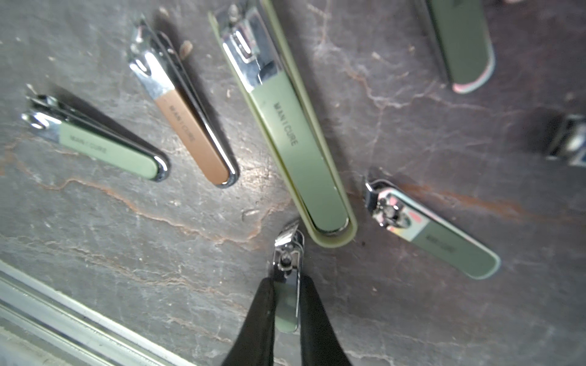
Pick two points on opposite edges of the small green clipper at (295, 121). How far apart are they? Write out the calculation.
Real size ≈ 1.8 cm
Endpoints: (263, 134), (315, 113)
Apparent size = √((315 - 263)² + (134 - 113)²) = 56 px
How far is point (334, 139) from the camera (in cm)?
7.5
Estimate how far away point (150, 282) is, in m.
0.114
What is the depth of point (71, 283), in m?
0.126
